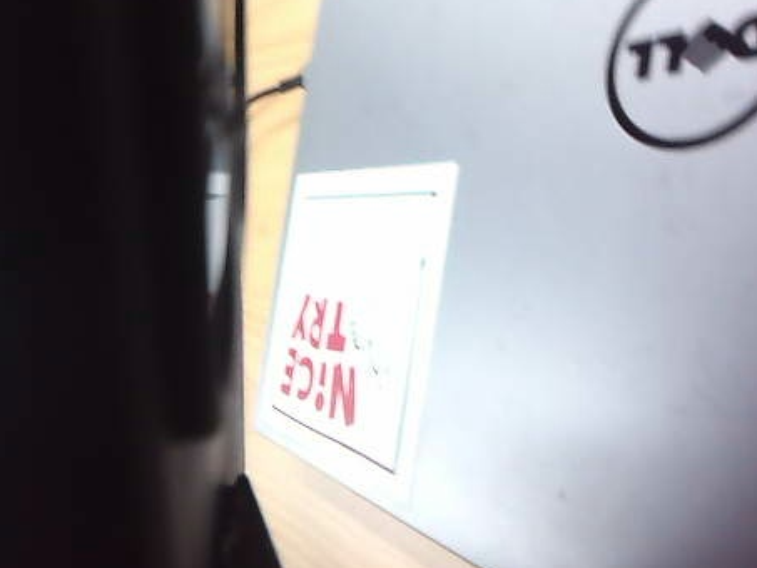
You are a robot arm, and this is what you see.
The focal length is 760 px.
Prompt: With respect to the TCP, which is closer, the closed silver laptop located at (x=592, y=316) or the white sticker located at (x=358, y=326)?
Response: the closed silver laptop

